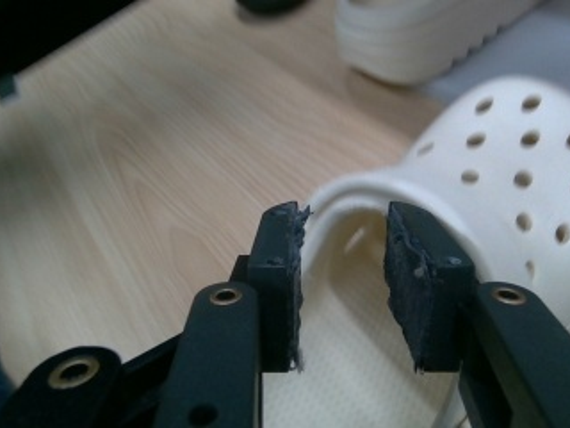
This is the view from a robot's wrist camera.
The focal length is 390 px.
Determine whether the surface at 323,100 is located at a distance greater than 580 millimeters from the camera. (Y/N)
N.
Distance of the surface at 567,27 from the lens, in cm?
Approximately 25.2 centimeters.
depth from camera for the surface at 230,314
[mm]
67 millimeters.
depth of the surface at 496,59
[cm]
25.5 centimeters, roughly.
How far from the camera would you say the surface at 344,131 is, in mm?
269 millimeters from the camera.
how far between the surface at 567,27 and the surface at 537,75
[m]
About 0.054 meters apart.
